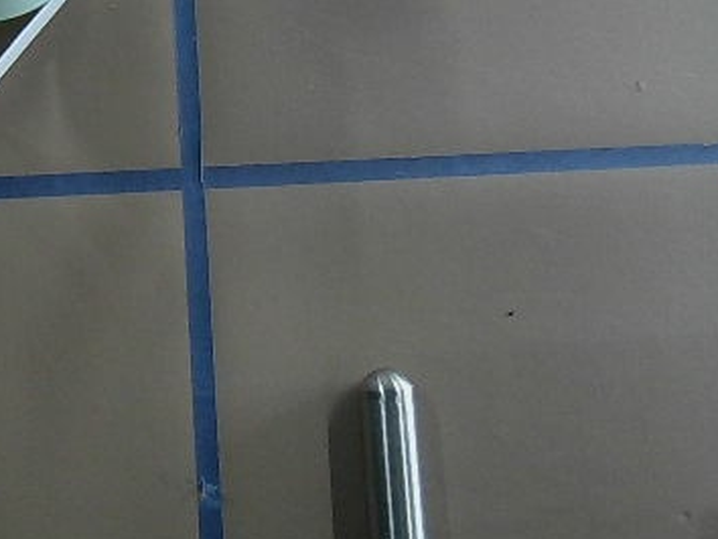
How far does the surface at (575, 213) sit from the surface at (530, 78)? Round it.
6 centimetres
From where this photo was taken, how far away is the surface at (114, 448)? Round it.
40 centimetres
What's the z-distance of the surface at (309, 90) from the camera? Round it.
42 centimetres
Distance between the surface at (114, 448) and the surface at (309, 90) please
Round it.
18 centimetres
